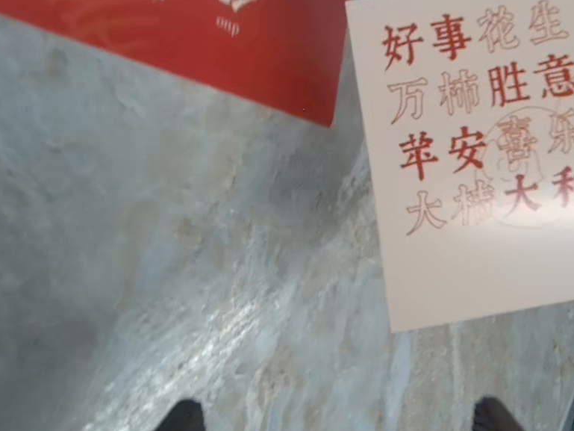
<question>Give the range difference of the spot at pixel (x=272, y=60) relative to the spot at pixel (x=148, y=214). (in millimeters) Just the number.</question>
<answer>23</answer>
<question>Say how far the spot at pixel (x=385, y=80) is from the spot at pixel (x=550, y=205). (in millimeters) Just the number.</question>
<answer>61</answer>
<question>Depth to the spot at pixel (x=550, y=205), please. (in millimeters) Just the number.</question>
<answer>144</answer>
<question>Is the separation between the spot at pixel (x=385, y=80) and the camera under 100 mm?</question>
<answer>no</answer>
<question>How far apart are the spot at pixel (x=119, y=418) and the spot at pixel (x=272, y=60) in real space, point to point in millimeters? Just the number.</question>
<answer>102</answer>
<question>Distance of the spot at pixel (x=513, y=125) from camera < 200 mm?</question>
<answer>yes</answer>
